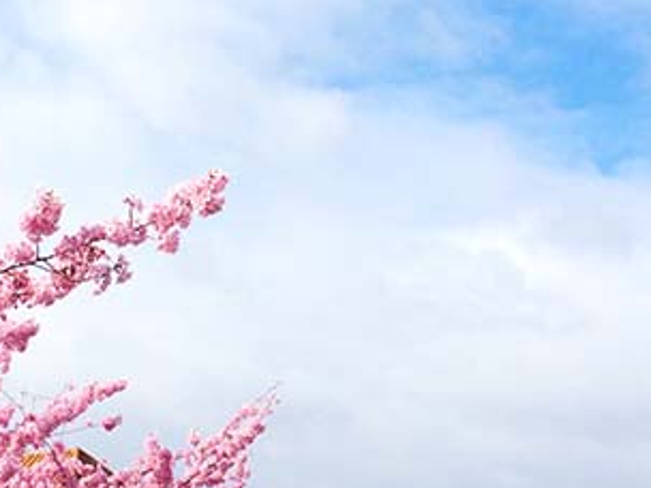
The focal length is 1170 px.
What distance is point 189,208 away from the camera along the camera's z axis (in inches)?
373

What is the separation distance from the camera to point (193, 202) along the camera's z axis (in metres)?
9.54

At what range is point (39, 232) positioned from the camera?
29.3 ft

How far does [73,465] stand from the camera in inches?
646

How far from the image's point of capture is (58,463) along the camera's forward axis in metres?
15.4

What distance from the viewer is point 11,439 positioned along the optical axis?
14.1m
